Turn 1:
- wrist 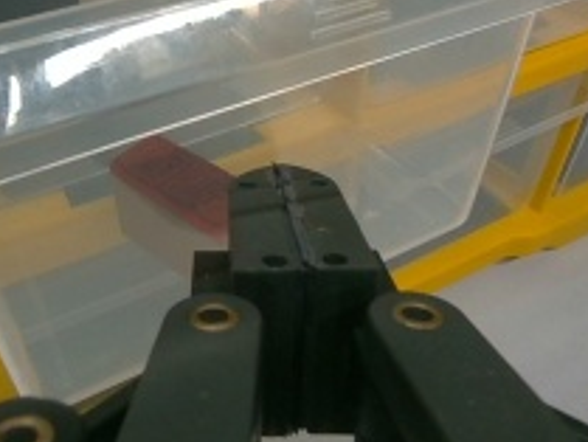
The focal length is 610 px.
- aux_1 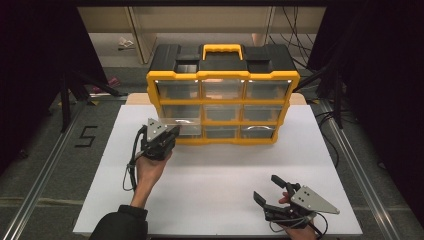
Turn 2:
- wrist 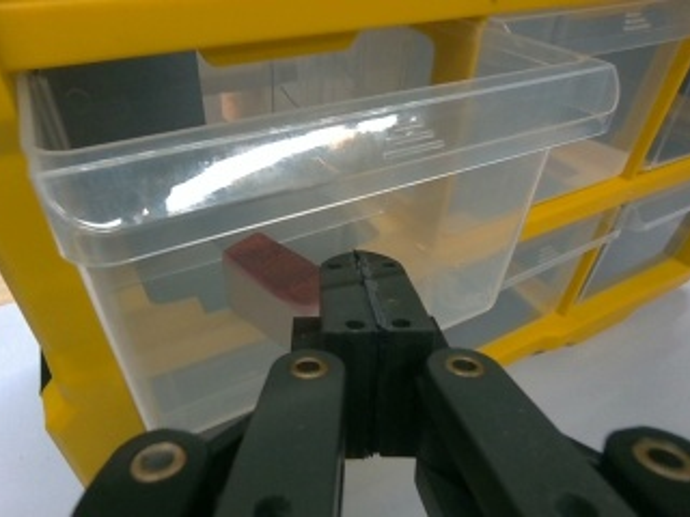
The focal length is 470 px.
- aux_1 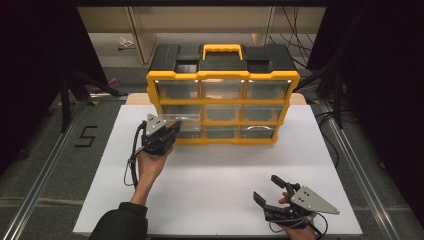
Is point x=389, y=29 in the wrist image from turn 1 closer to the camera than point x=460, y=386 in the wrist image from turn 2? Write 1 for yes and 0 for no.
0

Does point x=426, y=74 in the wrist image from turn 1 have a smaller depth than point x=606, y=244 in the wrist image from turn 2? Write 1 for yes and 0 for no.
1

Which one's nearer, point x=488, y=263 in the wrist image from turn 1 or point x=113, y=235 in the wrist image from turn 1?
point x=113, y=235 in the wrist image from turn 1

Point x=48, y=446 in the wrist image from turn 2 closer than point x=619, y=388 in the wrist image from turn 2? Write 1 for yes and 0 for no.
1

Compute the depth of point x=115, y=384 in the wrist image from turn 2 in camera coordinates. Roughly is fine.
13 cm

